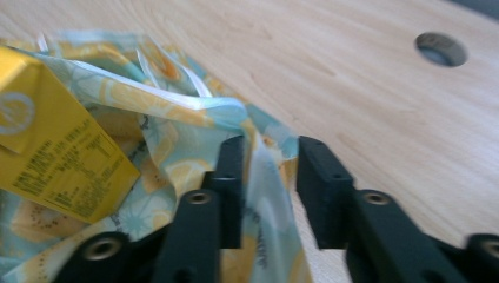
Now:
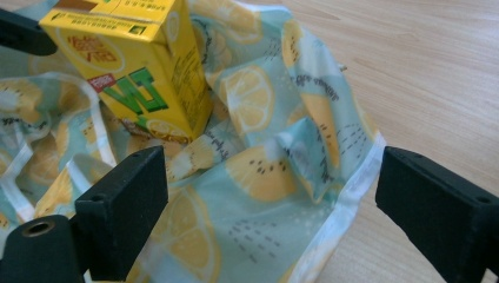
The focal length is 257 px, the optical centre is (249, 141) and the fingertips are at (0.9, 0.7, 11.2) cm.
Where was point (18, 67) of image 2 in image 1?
out of view
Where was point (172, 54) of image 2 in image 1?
[14, 151]
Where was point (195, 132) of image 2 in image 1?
[96, 216]
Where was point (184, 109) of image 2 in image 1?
[64, 200]
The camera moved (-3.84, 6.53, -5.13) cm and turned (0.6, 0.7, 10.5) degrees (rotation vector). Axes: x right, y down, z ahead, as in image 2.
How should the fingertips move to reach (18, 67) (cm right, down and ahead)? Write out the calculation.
Match in image 1: out of view, so can't triangulate
Estimated depth ≈ 19.3 cm
Right of the camera ≈ -17.5 cm
Down from the camera ≈ -5.6 cm
From the fingertips = (right, down, depth) - fingertips = (-17.5, -5.6, 19.3) - (0.9, 0.7, 11.2) = (-18.4, -6.3, 8.1) cm
If I closed now, would that point be between the fingertips? no
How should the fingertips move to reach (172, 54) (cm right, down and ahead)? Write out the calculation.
Match in image 1: (14, 151)
Lens distortion: small
With the camera's turn undone = (14, 151) rotated by (-0.6, -0.7, -10.5) degrees = (14, 197)
Parallax in x = 14 - 172 = -158 px
Pixels from centre = 14 - 249 = -235 px
Depth = (focal length * move right - pixels from centre * move ahead) / parallax = (257 * (-3.84) - (-235) * (-5.13)) / (-158) = (-986.88 - 1205.55) / (-158) = -2192.43 / (-158) = 13.9 cm
Right of the camera = (x - centre x) * depth / focal length = (172 - 249) * 13.9 / 257 = -4.2 cm
Down from the camera = (y - centre y) * depth / focal length = (54 - 141) * 13.9 / 257 = -4.7 cm
From the fingertips = (right, down, depth) - fingertips = (-4.2, -4.7, 13.9) - (0.9, 0.7, 11.2) = (-5.1, -5.4, 2.7) cm
If I closed now, would that point be between the fingertips? no
